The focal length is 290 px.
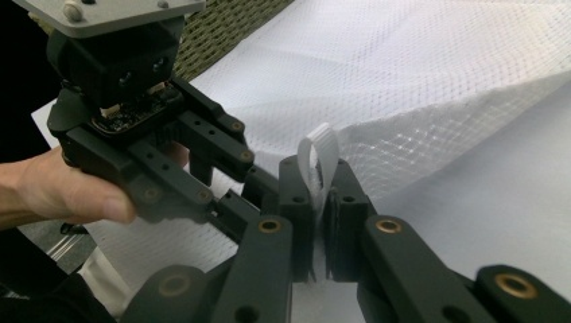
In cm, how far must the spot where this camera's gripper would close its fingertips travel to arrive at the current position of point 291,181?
2.1

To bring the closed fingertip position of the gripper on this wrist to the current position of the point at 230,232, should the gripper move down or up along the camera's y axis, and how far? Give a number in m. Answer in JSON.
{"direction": "down", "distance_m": 0.029}

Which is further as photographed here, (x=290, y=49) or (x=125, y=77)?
(x=290, y=49)

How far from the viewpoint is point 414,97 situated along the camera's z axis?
0.252 m

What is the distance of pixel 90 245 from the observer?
3.985 feet

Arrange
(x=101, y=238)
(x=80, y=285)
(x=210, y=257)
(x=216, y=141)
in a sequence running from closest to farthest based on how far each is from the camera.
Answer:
(x=216, y=141) < (x=210, y=257) < (x=101, y=238) < (x=80, y=285)

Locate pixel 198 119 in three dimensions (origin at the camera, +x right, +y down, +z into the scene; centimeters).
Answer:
(-5.0, -2.5, 17.2)

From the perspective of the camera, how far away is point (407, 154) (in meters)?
0.171

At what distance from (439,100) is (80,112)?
253mm

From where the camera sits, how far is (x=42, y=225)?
1394 mm

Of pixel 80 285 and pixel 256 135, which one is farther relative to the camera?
pixel 80 285

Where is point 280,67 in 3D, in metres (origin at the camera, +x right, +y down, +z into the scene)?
(-0.004, -0.117, 0.361)

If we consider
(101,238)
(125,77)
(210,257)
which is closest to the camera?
(125,77)

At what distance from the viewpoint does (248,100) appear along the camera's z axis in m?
0.337

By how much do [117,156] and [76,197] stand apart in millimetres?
38

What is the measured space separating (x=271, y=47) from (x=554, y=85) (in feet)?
0.998

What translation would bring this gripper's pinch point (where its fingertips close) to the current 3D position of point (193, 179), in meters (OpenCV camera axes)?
(-0.056, 0.001, 0.037)

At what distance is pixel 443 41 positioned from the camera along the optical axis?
0.300 meters

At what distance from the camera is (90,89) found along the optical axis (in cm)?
13.6

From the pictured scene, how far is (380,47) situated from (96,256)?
458mm

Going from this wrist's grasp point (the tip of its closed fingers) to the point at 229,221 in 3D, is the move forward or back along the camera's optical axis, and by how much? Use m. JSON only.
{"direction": "forward", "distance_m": 0.038}

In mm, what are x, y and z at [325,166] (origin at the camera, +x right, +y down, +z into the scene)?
(13, 1, 95)

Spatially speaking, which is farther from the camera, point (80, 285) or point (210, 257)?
point (80, 285)

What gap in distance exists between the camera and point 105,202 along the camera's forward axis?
0.150 m

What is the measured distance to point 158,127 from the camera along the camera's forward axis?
0.535ft

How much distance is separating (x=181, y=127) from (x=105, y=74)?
5.0cm
